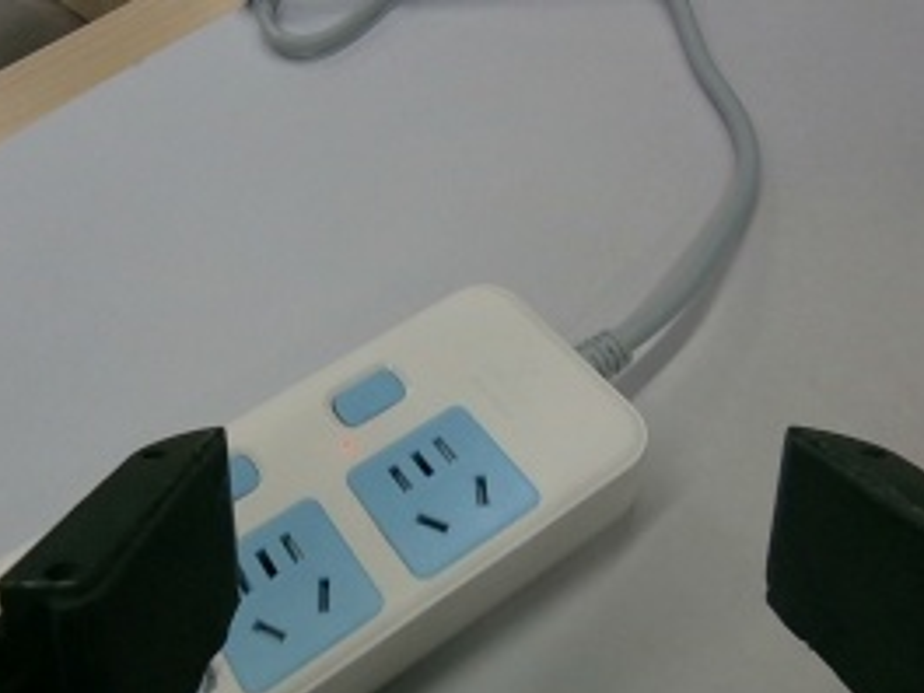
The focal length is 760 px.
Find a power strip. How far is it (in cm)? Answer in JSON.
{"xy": [435, 463], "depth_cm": 18.1}
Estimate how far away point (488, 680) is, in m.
0.183
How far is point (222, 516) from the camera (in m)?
0.096
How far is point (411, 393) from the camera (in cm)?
19.4
